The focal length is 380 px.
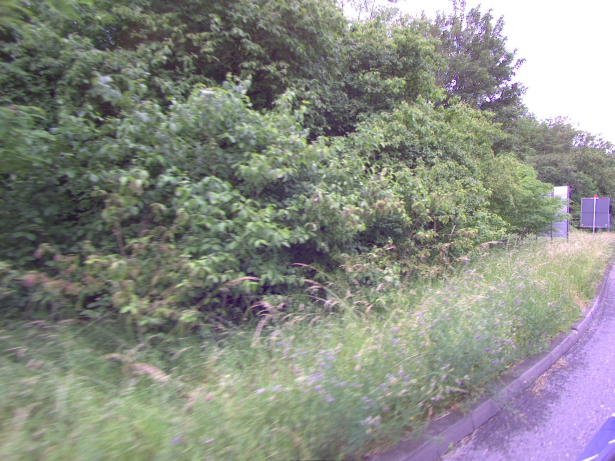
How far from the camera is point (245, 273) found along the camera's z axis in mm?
4328

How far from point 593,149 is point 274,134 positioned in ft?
220

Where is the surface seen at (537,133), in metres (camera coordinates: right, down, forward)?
(34.16, -13.80, 55.44)

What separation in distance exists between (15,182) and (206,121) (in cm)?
241

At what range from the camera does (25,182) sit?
183 inches

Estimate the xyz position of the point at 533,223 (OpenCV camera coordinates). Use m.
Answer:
(9.23, -0.29, 15.30)

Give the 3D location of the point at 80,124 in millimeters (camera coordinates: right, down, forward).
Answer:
(-2537, -1142, 4333)

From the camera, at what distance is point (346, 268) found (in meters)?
4.89

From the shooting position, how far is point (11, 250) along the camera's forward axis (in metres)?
4.22

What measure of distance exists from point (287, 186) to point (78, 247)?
247cm

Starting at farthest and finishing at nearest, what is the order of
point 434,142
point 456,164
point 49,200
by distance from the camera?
point 456,164 > point 434,142 > point 49,200

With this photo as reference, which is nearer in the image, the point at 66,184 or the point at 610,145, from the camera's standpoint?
the point at 66,184

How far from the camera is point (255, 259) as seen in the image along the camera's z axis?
4.11m

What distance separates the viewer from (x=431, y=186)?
20.8ft

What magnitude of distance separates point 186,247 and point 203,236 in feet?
1.51

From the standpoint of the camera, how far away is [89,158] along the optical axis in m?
4.54

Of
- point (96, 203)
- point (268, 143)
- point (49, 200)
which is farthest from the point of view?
point (96, 203)

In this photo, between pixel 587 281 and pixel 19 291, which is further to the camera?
pixel 587 281

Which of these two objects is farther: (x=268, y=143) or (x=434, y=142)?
(x=434, y=142)

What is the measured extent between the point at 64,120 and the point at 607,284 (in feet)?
37.1

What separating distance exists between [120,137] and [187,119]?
33.4 inches

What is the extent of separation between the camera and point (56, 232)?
4.46 metres

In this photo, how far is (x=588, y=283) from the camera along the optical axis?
300 inches
